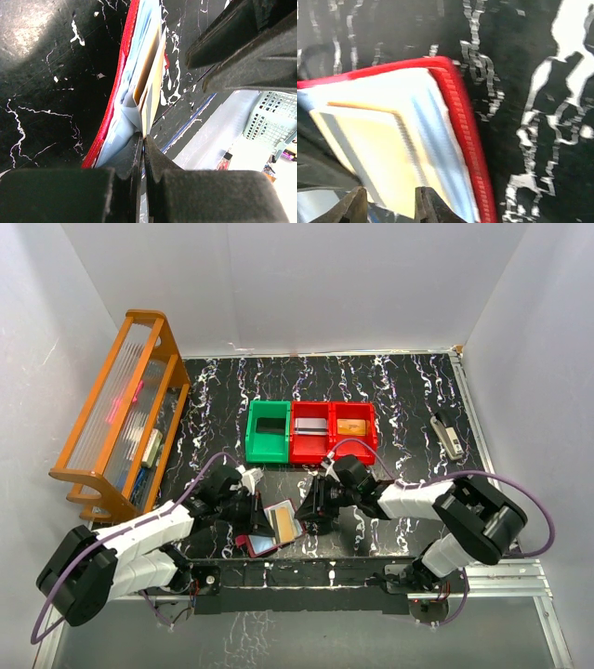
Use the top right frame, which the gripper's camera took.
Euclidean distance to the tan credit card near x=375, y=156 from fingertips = 1.5 inches
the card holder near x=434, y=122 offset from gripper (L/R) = Right: 0.8 inches
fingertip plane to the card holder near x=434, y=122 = 0.8 inches
